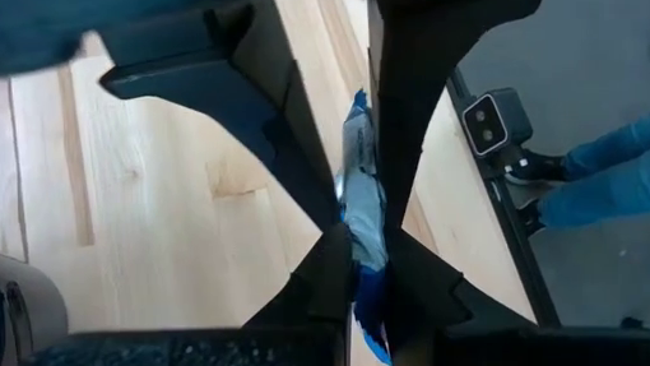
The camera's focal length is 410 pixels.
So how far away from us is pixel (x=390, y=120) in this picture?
86 millimeters from the camera.

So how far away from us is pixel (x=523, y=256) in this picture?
347 millimeters from the camera.

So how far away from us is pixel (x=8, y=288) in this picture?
198 millimeters from the camera.

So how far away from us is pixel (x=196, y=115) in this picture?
330 millimeters from the camera.

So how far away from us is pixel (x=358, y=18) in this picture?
378 millimeters from the camera.

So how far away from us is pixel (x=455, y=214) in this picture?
347 millimeters from the camera.

